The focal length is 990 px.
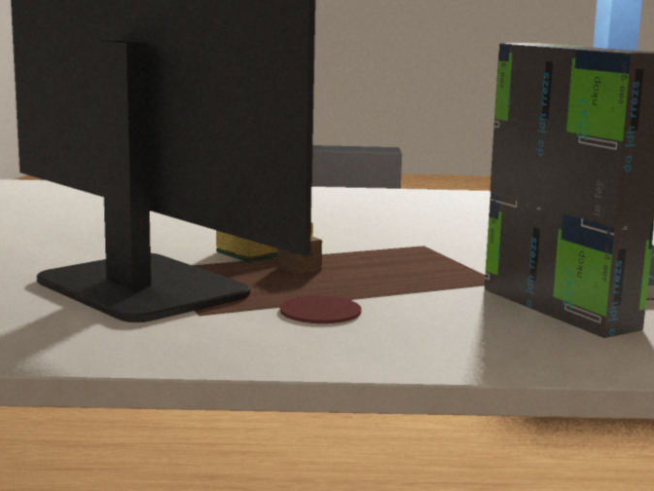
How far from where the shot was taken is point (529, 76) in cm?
107.4

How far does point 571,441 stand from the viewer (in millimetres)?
2272

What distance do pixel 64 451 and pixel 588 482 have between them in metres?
1.127

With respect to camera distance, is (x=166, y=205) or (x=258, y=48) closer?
(x=258, y=48)

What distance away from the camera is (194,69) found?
101.2 cm

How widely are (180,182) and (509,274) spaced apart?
15.23 inches

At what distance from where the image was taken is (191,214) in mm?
1053

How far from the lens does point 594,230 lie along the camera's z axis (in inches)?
39.90

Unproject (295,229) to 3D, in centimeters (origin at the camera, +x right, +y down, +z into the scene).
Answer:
(-3.0, -1.5, 93.4)

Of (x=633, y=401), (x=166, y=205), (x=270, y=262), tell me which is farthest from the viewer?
(x=270, y=262)

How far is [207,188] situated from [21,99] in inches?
15.80

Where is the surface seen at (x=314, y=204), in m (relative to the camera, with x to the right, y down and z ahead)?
(-0.020, -0.069, 1.654)

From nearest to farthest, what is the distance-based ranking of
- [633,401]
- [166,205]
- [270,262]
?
[633,401] < [166,205] < [270,262]

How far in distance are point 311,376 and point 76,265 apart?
43.4cm

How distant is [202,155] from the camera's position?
1023 millimetres

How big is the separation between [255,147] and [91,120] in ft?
0.990

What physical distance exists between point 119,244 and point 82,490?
104.7 centimetres

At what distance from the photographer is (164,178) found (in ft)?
3.541

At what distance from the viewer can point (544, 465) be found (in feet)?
7.067

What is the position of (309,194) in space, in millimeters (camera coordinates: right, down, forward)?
(-16, -47, 920)

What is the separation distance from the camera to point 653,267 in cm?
122.9
